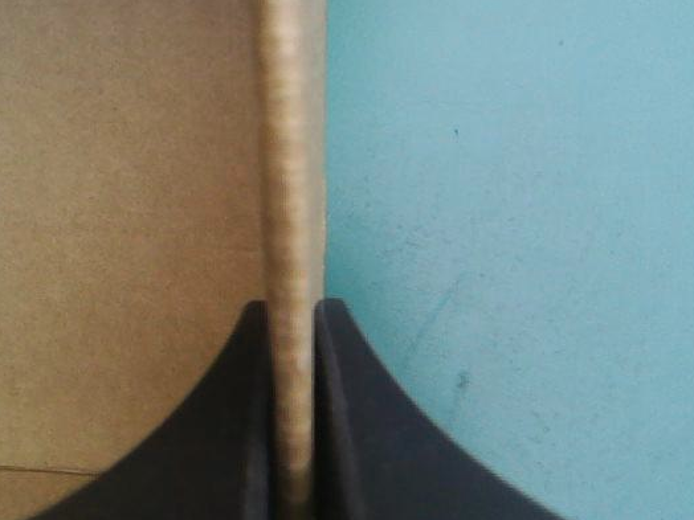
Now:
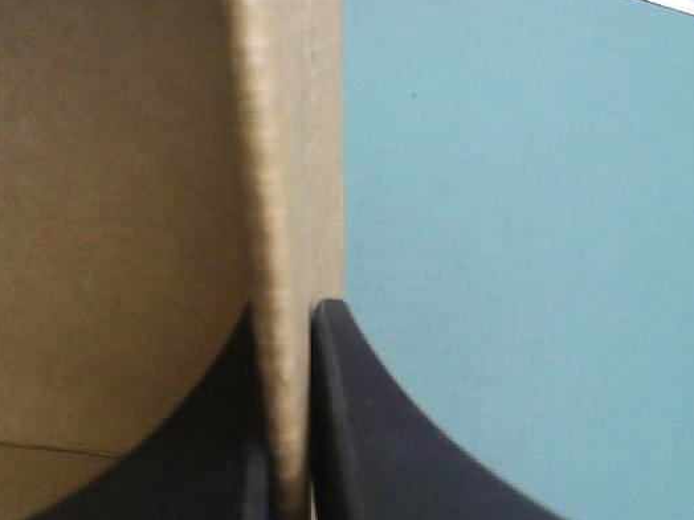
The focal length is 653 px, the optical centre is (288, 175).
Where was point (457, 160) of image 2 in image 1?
[609, 113]
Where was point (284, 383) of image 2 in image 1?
moved
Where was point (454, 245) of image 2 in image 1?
[604, 209]
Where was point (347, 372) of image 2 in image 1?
on the gripper
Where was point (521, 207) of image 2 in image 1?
[690, 165]
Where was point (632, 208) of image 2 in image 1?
out of view
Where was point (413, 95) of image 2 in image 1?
[556, 42]
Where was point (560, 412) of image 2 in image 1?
out of view
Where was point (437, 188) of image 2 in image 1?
[583, 145]
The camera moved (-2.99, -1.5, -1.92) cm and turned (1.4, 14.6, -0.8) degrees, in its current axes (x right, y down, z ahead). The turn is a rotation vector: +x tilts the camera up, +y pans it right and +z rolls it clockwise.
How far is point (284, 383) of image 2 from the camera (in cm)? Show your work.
Match in image 1: it moved, so can't triangulate
Depth ≈ 8.8 cm
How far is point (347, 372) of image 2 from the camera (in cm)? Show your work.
Match in image 1: it moves with the camera, so can't triangulate
Depth ≈ 9.2 cm
